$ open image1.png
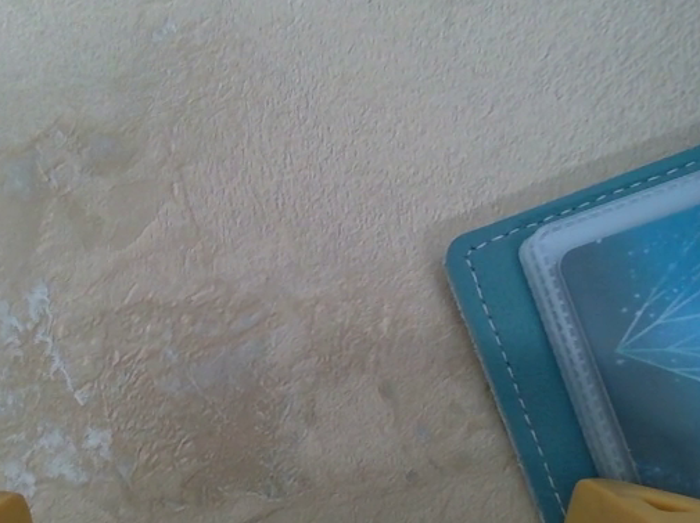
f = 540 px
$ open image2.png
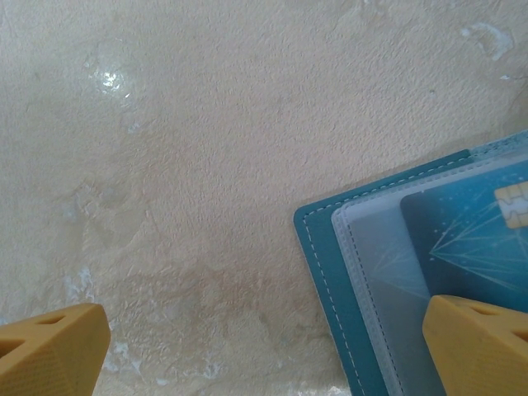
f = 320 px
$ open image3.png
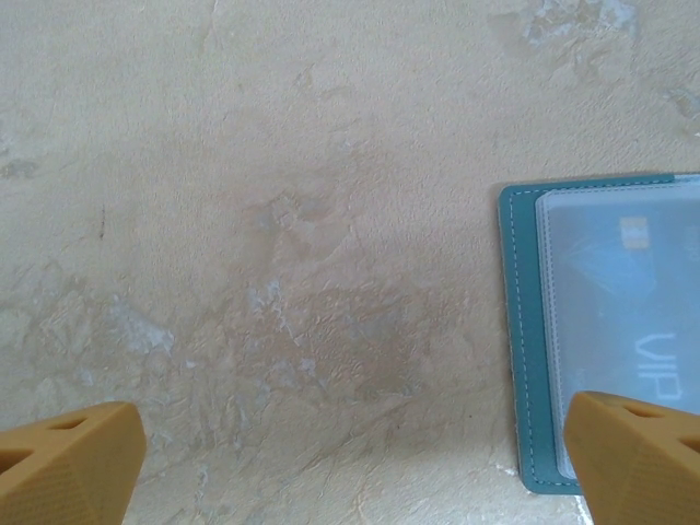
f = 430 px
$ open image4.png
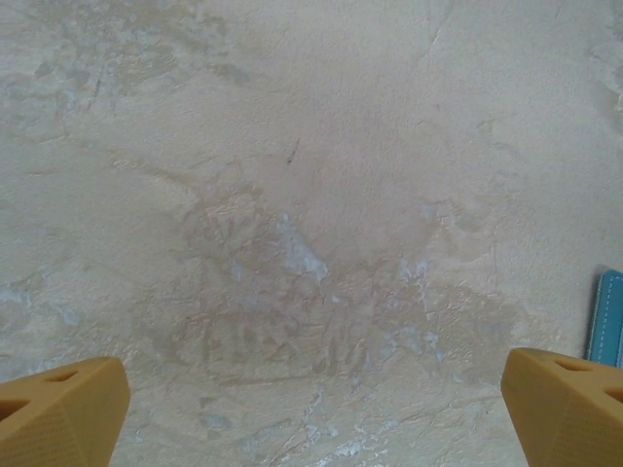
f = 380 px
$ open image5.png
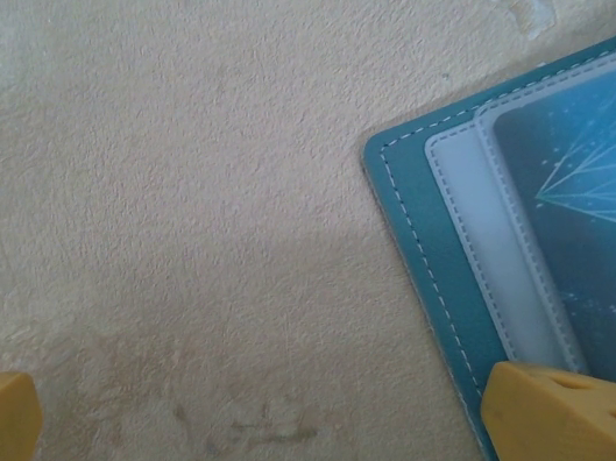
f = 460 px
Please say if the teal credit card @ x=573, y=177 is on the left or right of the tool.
right

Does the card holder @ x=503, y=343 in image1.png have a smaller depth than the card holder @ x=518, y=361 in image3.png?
yes

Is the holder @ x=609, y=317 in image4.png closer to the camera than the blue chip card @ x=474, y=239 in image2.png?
no

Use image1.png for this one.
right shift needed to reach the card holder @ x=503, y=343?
yes

